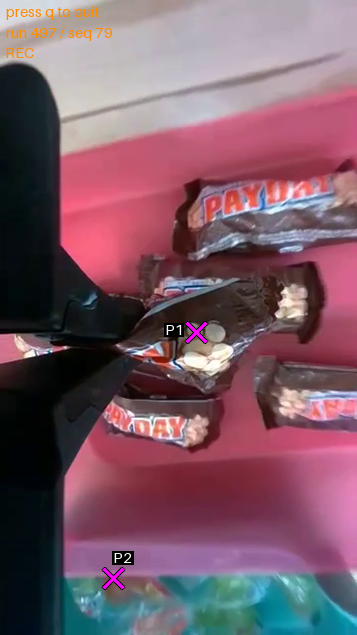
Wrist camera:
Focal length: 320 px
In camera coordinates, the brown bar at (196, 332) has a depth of 89 millimetres.
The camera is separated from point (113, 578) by 220 millimetres.
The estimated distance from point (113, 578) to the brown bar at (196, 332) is 225 millimetres.
